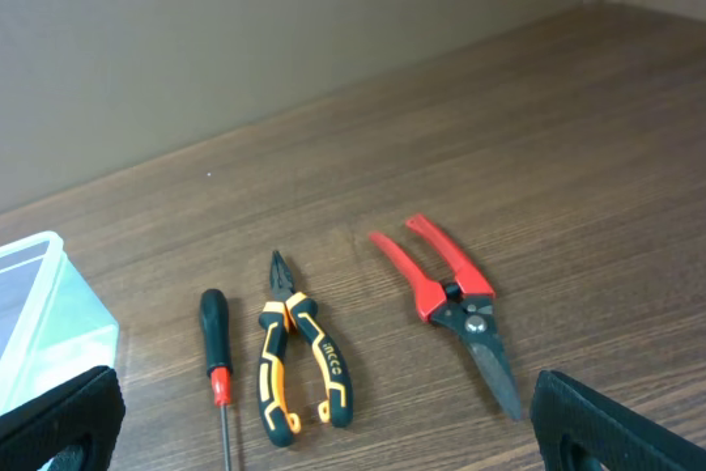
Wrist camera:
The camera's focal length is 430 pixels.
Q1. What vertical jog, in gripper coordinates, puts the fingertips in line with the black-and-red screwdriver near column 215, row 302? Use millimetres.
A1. 111 mm down

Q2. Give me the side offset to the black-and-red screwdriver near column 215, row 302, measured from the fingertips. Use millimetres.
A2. 88 mm to the left

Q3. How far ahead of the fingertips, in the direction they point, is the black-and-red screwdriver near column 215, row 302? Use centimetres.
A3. 20.1 cm

